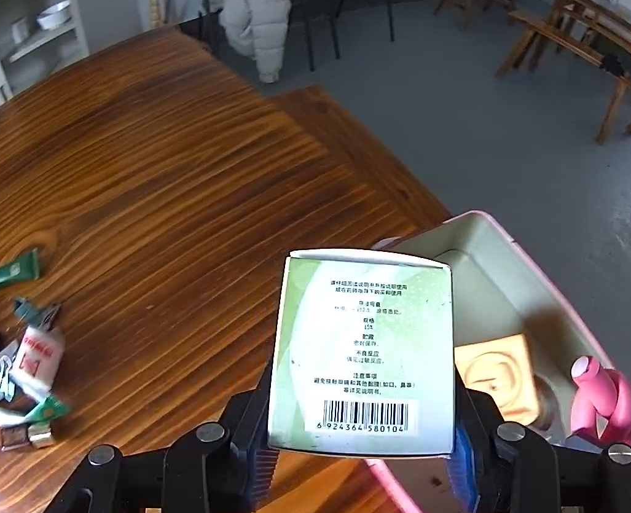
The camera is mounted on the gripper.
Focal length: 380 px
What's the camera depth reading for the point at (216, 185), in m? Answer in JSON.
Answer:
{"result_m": 0.4}
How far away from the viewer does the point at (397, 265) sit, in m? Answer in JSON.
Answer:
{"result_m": 0.1}
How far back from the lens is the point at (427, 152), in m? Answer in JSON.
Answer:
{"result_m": 1.5}
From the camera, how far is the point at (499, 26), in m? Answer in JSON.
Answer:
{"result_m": 2.6}
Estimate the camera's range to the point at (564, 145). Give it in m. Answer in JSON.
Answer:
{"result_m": 1.7}
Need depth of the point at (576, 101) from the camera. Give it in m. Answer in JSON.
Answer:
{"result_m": 2.0}
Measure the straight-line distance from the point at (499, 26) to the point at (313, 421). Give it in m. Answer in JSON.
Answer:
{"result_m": 3.6}
